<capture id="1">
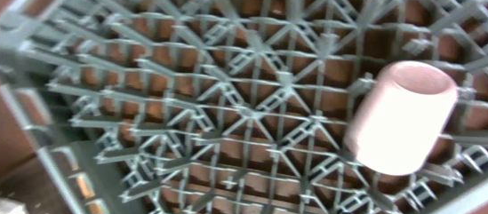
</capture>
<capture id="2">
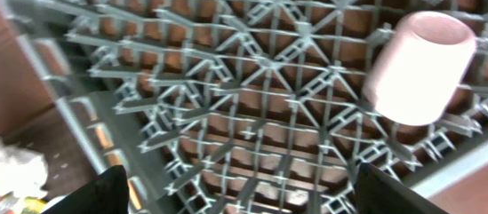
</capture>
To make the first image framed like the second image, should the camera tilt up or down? Down.
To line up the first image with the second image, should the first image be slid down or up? Up.
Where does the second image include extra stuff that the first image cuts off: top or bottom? Bottom.
